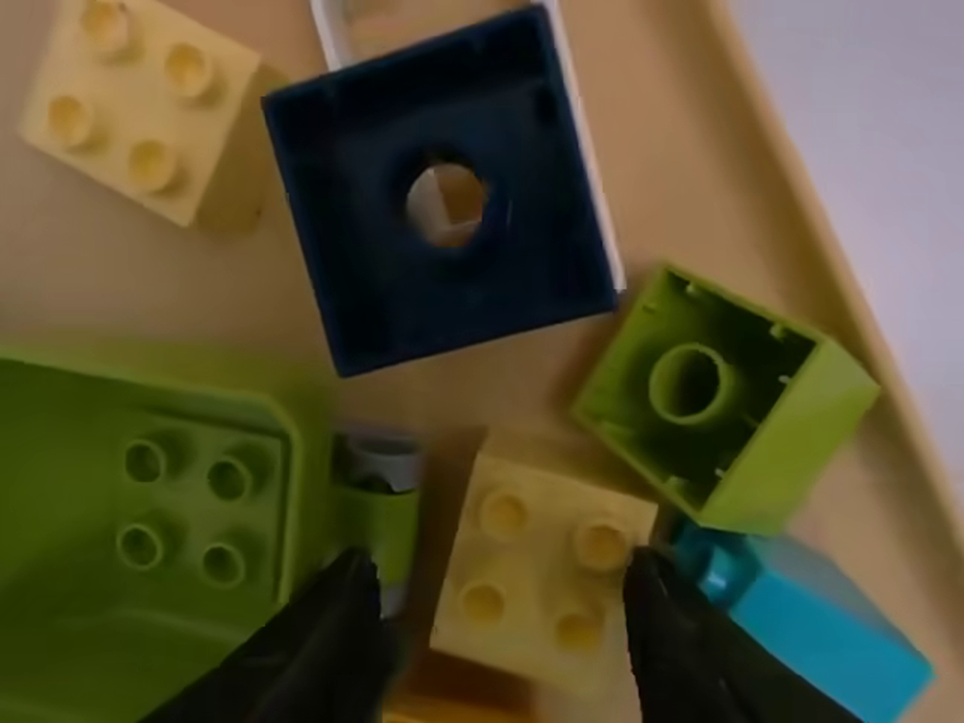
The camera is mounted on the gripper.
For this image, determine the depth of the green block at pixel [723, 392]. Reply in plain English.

In camera coordinates, the green block at pixel [723, 392] has a depth of 8.9 centimeters.

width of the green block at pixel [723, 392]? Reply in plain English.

The true width of the green block at pixel [723, 392] is 4.0 centimeters.

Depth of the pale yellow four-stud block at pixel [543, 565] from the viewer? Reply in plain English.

The pale yellow four-stud block at pixel [543, 565] appears at a camera distance of 10.3 centimeters.

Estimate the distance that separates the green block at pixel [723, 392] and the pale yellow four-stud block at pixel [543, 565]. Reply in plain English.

The pale yellow four-stud block at pixel [543, 565] lies at a distance from the green block at pixel [723, 392] of about 4.3 centimeters.

